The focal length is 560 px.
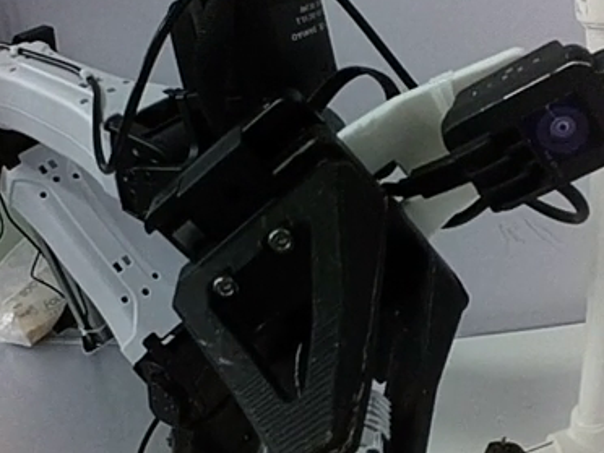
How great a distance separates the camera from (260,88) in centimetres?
22.0

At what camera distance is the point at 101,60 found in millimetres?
547

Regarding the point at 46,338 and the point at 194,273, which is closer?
the point at 194,273

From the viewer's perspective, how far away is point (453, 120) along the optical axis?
0.492ft

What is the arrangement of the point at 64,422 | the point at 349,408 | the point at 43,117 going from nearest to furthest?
the point at 349,408 → the point at 43,117 → the point at 64,422

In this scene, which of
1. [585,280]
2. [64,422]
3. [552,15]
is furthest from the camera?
[64,422]

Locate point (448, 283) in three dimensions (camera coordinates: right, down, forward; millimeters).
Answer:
(44, 17, 164)

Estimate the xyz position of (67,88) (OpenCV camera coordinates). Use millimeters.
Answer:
(-152, -86, 332)

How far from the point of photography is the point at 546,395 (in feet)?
1.565

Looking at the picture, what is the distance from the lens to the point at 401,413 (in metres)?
0.122

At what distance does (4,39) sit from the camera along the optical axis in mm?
562

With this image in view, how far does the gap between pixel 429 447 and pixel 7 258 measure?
68.0cm

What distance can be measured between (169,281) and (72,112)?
176mm

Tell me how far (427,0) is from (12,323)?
0.694 m

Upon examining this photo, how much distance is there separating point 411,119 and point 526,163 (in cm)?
4.0

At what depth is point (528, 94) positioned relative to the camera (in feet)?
0.449

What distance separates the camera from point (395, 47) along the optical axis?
0.477 meters

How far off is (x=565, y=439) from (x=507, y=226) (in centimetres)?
22.2

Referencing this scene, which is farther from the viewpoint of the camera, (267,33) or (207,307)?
(267,33)

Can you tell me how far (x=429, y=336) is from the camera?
14.2cm

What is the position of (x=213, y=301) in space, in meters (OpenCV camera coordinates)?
(-0.025, 0.021, 0.153)

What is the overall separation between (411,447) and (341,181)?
69mm

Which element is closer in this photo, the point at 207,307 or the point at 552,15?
the point at 207,307
